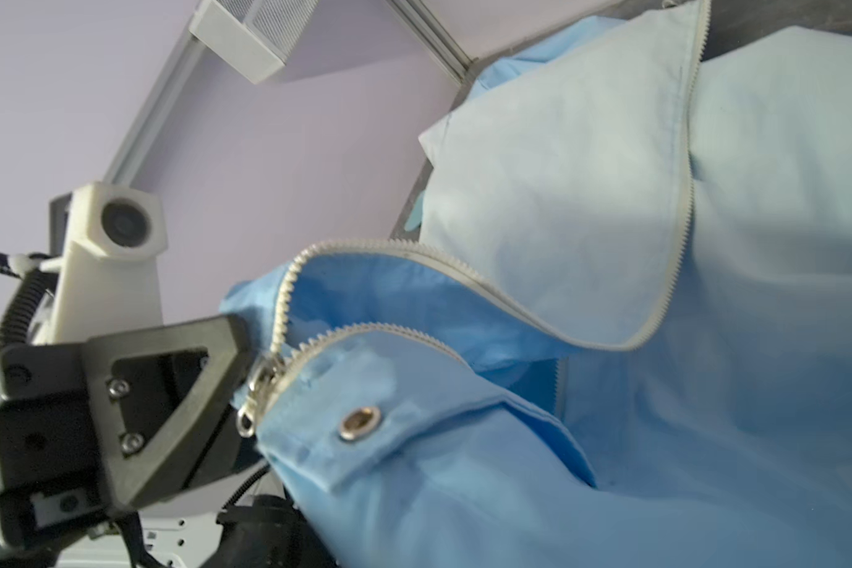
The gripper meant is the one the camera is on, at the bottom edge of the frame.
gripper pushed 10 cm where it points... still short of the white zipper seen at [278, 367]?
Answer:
nope
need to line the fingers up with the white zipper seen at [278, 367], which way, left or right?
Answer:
left
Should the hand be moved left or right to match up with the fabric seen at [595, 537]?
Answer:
right
